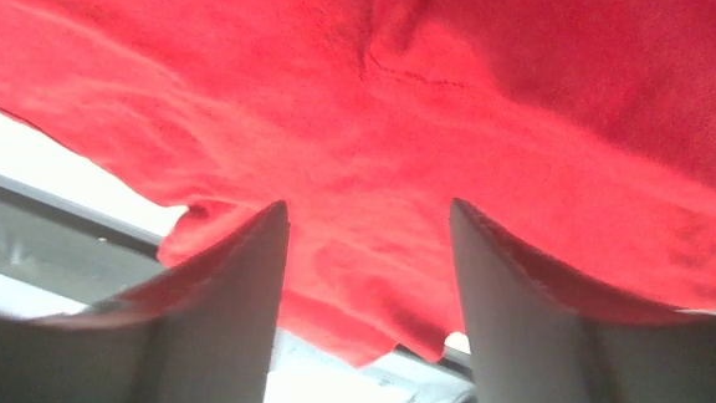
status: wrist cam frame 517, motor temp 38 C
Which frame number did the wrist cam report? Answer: The wrist cam reported frame 517.
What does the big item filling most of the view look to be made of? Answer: It looks like soft fabric.
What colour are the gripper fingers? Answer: They're dark grey.
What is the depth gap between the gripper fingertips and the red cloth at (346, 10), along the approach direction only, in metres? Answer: 0.060 m.
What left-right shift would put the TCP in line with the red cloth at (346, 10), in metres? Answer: 0.007 m to the left.
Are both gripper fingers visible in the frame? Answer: Yes, one shows at the lower left and the other at the lower right.
